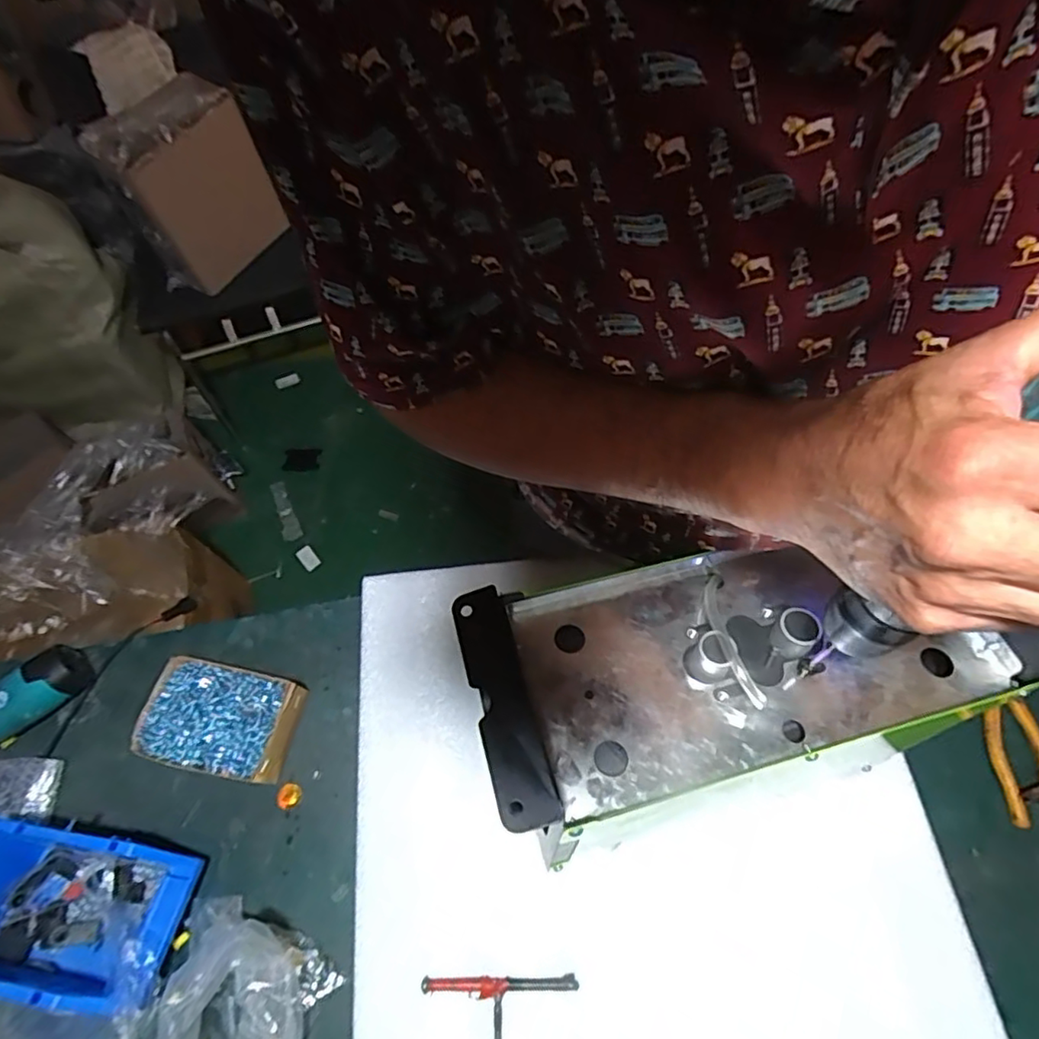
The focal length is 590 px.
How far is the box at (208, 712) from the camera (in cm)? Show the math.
Endpoints: (145, 701), (293, 735)
Actual size ≈ 15.2 cm
Size in the image = √((293 − 145)² + (735 − 701)²) = 152 px
Distance from the camera = focal length × actual size ÷ size in the image = 590 × 15.2 ÷ 152 = 59.0 cm
